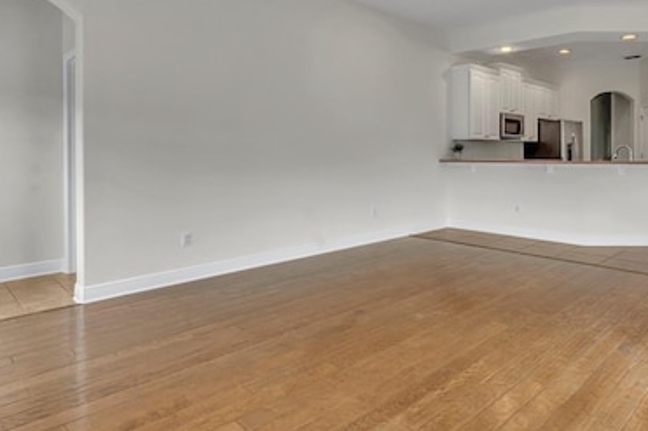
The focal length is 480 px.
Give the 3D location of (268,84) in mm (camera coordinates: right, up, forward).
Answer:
(-550, 1351, 4834)

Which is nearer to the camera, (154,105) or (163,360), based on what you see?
(163,360)

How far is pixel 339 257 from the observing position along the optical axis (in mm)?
5286

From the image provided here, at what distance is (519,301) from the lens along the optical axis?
3636mm

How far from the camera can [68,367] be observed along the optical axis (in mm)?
2975

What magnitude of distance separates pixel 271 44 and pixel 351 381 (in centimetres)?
347

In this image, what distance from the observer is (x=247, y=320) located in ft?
11.6

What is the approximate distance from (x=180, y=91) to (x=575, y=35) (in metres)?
4.65

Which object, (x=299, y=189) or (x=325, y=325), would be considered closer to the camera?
(x=325, y=325)

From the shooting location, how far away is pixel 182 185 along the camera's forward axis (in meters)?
4.40

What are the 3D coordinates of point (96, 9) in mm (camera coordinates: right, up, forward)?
(-1745, 1622, 3778)

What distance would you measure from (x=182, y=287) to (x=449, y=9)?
14.4 ft

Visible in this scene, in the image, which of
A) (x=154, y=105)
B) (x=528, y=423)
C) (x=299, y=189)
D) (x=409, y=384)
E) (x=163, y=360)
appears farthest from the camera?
(x=299, y=189)

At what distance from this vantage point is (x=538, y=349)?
110 inches

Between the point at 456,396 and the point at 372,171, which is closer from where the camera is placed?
the point at 456,396

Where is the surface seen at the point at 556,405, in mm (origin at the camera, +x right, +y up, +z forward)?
(1097, -879, 2256)

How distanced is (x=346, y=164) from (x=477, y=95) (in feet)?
8.34

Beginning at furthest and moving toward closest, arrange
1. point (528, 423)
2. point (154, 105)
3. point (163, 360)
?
point (154, 105)
point (163, 360)
point (528, 423)

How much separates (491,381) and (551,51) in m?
6.66

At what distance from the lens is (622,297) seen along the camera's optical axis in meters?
3.59

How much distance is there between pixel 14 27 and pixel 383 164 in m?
4.06

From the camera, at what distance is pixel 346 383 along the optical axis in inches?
103

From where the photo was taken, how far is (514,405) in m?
2.28
